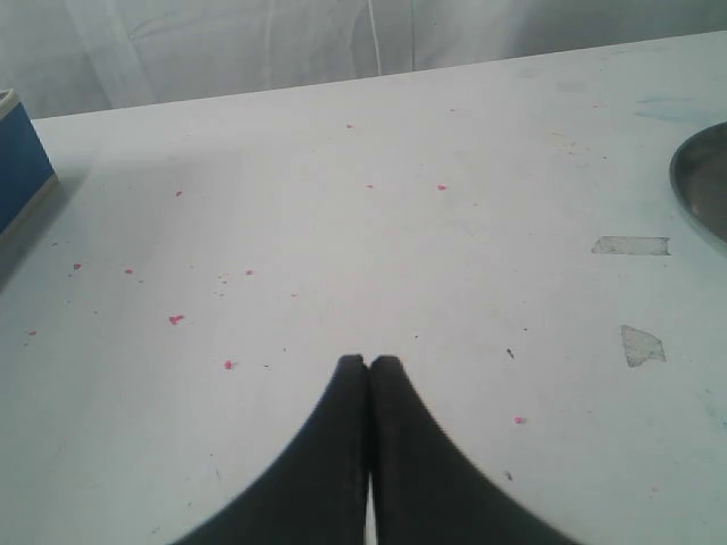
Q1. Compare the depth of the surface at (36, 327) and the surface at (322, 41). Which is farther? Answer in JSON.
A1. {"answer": "surface at (322, 41)"}

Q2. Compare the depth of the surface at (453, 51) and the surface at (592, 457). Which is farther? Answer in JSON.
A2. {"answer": "surface at (453, 51)"}

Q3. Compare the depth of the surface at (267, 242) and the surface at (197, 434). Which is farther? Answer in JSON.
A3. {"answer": "surface at (267, 242)"}

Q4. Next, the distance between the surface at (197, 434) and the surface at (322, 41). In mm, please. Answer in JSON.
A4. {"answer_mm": 570}

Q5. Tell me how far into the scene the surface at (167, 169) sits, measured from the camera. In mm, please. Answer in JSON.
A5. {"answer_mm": 542}

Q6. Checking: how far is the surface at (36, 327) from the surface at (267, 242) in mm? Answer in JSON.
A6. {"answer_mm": 163}

